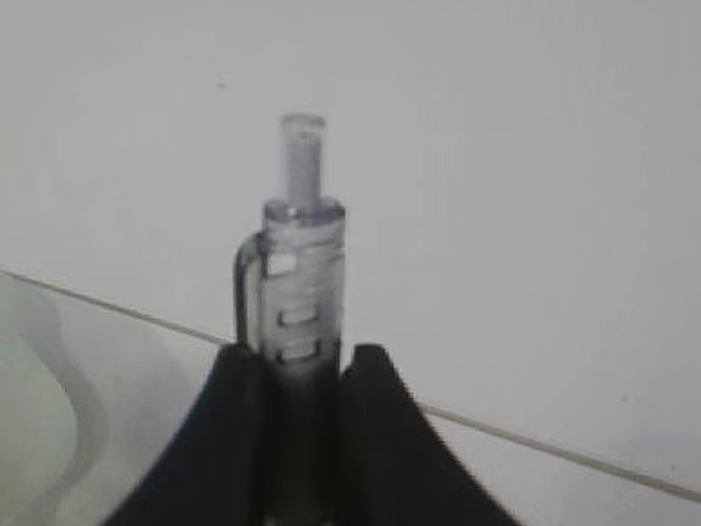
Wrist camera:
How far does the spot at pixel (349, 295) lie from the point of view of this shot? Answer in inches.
I'd say 15.0 in.

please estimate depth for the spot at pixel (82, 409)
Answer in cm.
Maybe 34.3 cm.

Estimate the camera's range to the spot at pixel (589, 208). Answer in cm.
Roughly 41.5 cm from the viewpoint.

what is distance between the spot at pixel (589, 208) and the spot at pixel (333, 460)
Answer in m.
About 0.323 m.

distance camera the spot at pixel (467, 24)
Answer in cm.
I'd say 52.6 cm.

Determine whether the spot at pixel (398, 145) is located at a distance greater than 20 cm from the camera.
Yes

